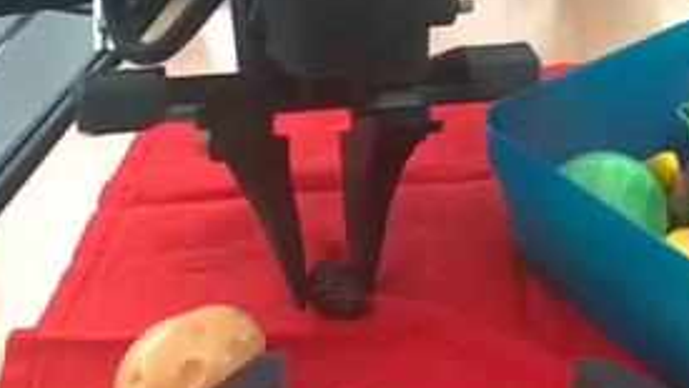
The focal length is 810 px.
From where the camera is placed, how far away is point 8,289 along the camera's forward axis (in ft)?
1.311

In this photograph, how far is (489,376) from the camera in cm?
28.9

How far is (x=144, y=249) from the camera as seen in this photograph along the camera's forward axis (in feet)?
1.320

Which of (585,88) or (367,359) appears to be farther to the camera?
(585,88)

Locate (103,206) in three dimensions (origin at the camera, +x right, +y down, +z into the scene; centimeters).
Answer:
(-13.0, 0.8, 44.3)

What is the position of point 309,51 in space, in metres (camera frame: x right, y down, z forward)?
(-0.011, -0.046, 0.268)

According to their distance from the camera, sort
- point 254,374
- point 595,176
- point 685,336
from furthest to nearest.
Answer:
point 595,176, point 685,336, point 254,374

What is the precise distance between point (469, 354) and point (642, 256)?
0.267ft

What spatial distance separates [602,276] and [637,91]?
11.1cm

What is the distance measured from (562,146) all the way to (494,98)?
3.5 cm

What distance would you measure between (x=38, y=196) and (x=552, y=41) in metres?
0.323

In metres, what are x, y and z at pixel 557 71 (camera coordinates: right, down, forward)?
(0.124, -0.070, 0.475)

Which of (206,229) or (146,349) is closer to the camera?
(146,349)

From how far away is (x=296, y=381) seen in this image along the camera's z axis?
12.09 inches

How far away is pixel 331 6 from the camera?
26.1 cm

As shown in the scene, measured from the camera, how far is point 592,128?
34.5cm

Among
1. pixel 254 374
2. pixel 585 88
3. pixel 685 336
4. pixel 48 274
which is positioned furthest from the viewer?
pixel 48 274

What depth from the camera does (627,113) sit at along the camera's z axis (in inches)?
13.83

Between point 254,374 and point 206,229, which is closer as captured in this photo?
point 254,374

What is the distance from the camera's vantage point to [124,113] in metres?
0.291

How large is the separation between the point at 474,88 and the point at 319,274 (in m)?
0.098

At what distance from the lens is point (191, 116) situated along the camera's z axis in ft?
1.000

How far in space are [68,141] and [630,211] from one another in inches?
14.43
